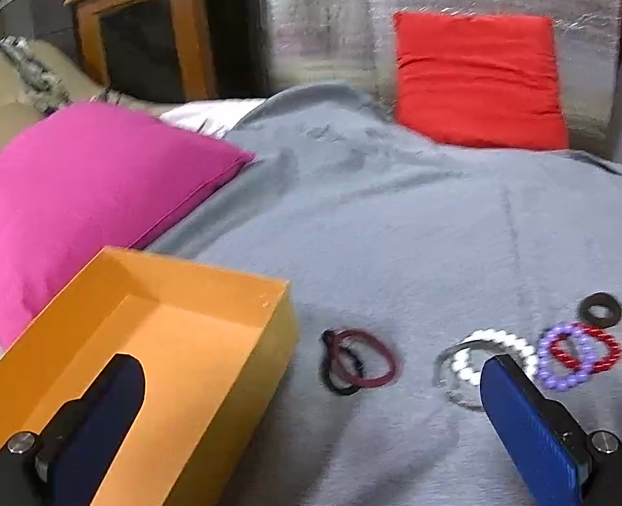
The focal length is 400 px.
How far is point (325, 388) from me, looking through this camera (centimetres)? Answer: 28 centimetres.
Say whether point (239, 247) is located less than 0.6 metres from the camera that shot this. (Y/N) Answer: Y.
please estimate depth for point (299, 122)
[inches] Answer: 25 inches.
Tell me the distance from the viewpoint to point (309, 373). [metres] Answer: 0.30 metres.
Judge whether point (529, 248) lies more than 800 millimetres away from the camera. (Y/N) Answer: N.
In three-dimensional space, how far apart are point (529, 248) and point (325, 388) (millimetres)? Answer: 275 millimetres.
